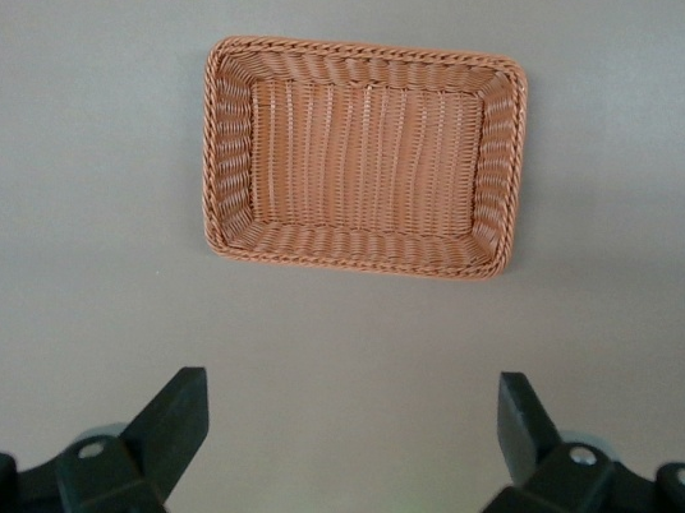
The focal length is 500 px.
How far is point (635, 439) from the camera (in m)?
0.645
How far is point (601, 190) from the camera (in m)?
0.599
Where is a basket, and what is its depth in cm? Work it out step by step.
Location: (216, 156)
Edges: (204, 145), (520, 170)
Apparent span = sqrt((520 - 204)^2 + (170 - 145)^2) = 317 px
True span ≈ 34.6 cm
Depth = focal length * true span / apparent span = 500 * 34.6 / 317 = 54.6 cm
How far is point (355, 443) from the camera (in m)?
0.656
